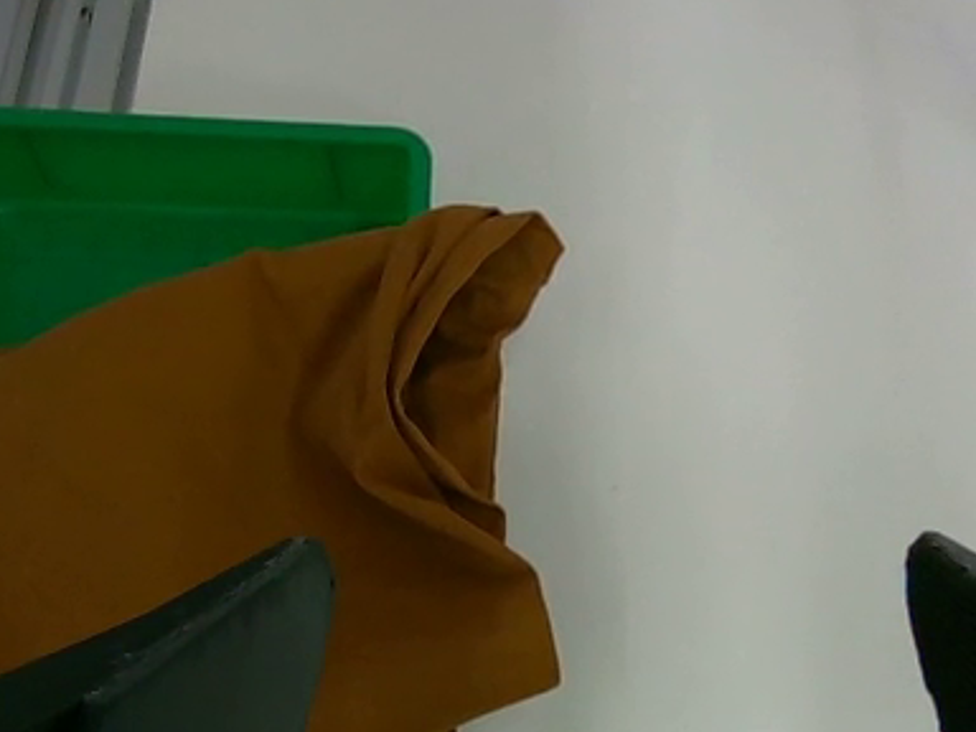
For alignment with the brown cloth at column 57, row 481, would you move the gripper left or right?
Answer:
Left
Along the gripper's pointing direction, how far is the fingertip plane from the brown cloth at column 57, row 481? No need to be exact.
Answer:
14 centimeters
